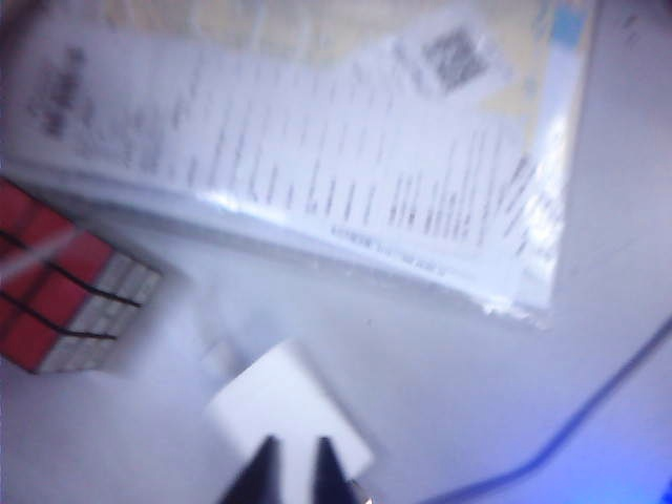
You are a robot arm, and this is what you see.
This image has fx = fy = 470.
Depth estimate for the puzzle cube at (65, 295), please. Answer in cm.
18.8
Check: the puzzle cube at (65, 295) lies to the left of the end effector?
yes
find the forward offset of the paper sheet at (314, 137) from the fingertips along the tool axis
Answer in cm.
18.6
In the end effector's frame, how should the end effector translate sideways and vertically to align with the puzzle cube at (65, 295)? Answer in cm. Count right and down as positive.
[-10.1, 2.7]
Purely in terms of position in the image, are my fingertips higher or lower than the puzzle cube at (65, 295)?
lower
